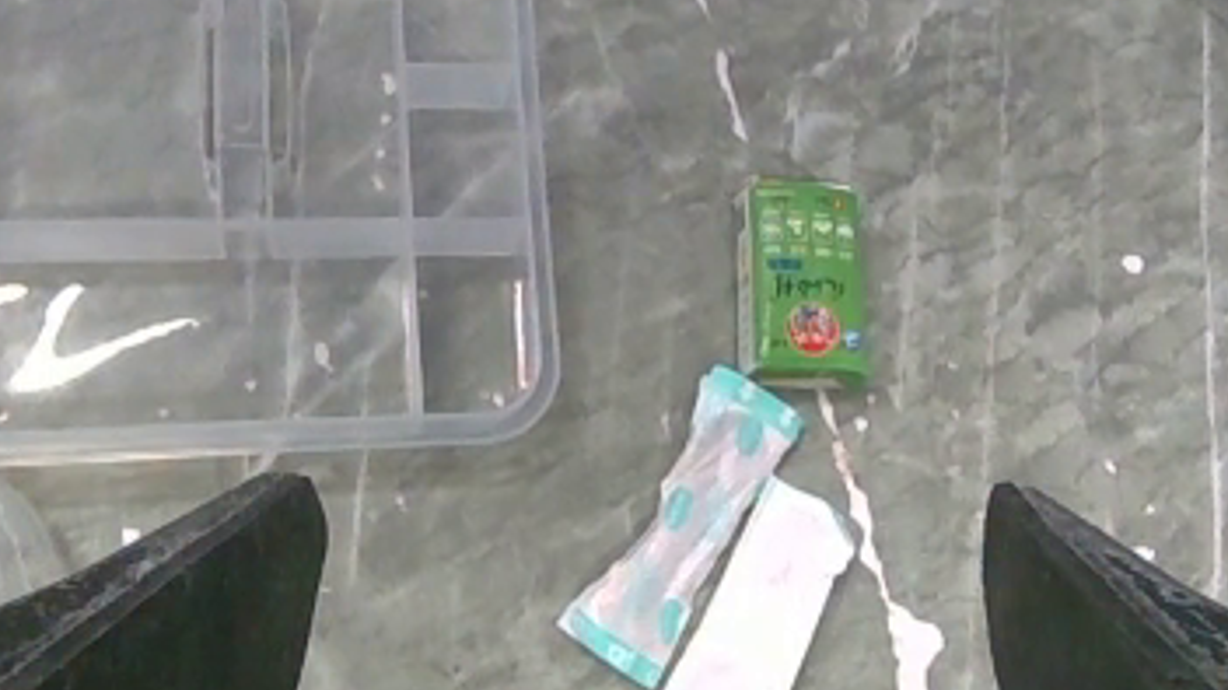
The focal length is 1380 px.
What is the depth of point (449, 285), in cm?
38.3
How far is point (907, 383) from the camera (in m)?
0.410
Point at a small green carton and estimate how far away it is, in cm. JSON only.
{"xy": [802, 337], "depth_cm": 38.3}
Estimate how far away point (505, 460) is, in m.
0.374
